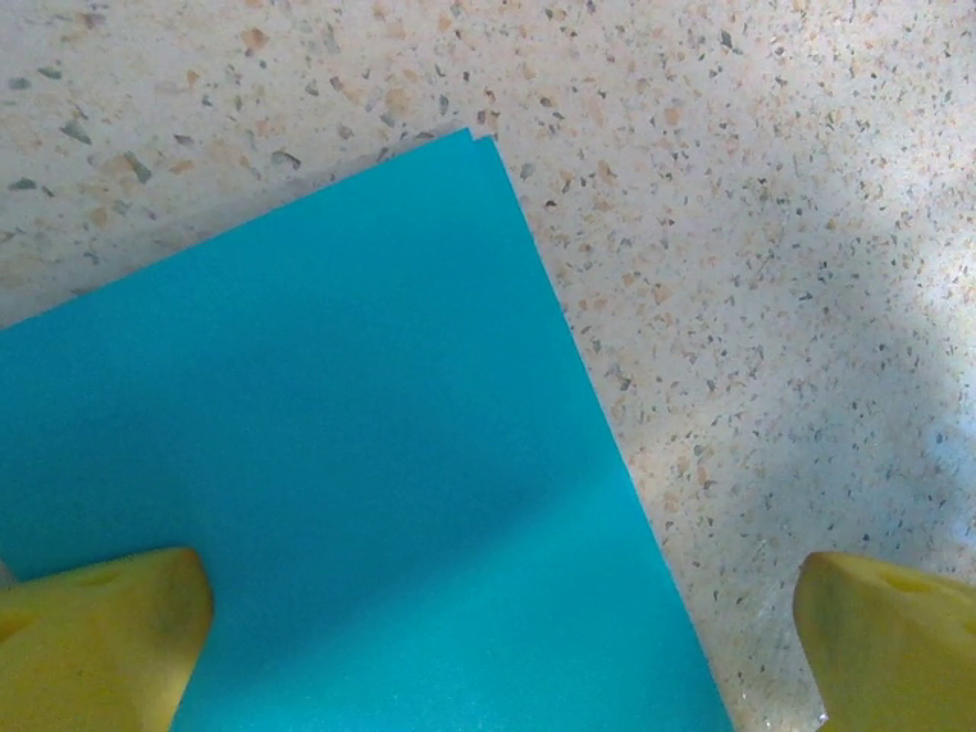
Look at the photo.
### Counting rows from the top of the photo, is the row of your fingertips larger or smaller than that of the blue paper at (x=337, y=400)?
larger

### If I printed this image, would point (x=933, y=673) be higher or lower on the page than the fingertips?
lower

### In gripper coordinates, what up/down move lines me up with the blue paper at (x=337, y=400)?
up 21 mm

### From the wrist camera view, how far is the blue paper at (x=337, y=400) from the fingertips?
40 mm

